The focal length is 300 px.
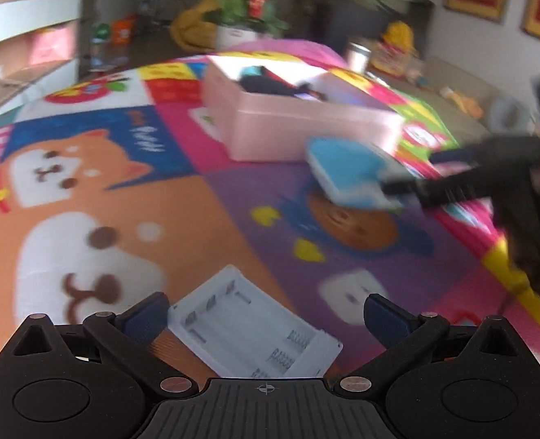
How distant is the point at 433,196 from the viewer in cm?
18.8

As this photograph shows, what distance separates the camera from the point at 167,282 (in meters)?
0.169

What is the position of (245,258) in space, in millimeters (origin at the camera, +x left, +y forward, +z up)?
(16, 195, -25)

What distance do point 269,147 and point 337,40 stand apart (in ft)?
7.528

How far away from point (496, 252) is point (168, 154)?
1.179 ft

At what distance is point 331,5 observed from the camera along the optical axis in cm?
193.5

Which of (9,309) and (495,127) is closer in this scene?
(9,309)

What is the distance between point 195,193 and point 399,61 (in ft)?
6.978

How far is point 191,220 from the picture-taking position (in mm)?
214

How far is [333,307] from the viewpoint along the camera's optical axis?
0.177 m

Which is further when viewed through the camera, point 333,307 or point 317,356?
point 333,307

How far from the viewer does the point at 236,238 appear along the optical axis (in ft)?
0.684

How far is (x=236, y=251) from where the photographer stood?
19.9cm

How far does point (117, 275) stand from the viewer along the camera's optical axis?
0.164m

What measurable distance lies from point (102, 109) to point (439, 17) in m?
2.855

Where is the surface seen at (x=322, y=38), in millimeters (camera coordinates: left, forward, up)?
(-425, 2113, 1446)

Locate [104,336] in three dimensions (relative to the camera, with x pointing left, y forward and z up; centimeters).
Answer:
(4.9, 7.5, -3.4)

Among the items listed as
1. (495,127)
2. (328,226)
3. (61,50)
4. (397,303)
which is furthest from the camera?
(61,50)

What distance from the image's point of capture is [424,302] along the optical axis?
194mm

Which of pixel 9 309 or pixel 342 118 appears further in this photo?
pixel 342 118

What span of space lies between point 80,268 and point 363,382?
6.67 inches

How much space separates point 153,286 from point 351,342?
0.385 feet

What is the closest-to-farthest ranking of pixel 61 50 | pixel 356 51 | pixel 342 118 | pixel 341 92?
pixel 342 118
pixel 341 92
pixel 356 51
pixel 61 50
